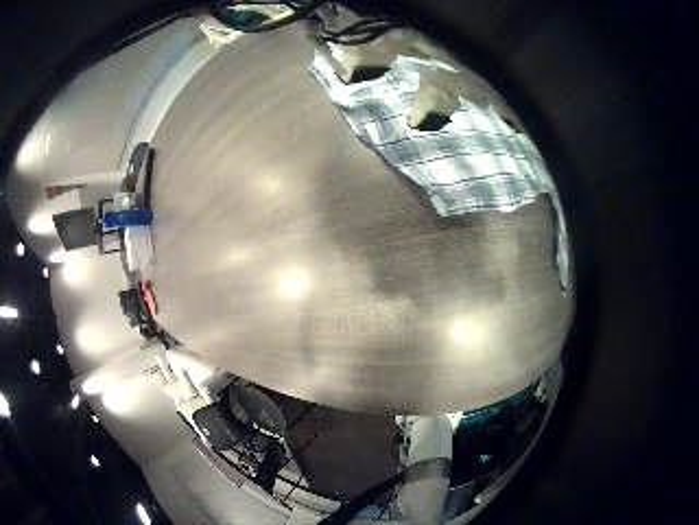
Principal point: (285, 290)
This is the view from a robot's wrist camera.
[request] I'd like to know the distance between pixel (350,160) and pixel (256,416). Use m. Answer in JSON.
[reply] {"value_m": 1.524}
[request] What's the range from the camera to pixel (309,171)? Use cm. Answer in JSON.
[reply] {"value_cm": 18.0}
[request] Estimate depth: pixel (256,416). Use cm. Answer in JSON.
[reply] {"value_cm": 109.6}
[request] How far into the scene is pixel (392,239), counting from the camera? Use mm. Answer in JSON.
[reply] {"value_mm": 150}
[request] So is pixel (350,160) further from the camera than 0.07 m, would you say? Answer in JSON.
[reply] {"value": true}
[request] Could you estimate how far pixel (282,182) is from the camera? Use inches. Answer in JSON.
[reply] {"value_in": 8.0}
